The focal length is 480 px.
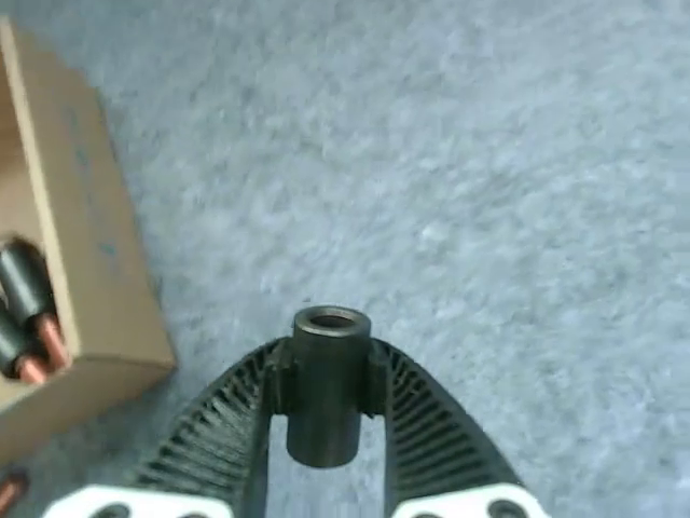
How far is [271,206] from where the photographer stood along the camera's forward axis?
201mm

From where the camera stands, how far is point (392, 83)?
202 mm

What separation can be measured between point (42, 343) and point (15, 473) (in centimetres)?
5.3

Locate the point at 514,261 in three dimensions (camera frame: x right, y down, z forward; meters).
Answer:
(0.055, 0.001, 0.169)

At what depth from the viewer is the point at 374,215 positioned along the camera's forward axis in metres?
0.188

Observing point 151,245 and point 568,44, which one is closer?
point 568,44

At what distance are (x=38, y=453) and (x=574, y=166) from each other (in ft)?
0.780

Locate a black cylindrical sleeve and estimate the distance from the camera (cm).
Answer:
[326,400], 11.4 cm

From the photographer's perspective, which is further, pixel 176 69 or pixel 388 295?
pixel 176 69

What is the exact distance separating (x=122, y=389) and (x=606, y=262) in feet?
0.587

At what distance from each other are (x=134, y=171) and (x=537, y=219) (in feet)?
0.581

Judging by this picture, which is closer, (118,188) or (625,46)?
(625,46)

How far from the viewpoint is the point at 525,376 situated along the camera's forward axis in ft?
0.520

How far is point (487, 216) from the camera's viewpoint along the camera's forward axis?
17.6 centimetres

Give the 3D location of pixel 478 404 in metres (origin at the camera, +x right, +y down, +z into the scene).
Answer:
(0.039, 0.047, 0.160)

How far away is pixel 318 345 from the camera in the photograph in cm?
11.0

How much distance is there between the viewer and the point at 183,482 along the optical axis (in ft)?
0.259

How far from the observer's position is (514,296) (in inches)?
6.54
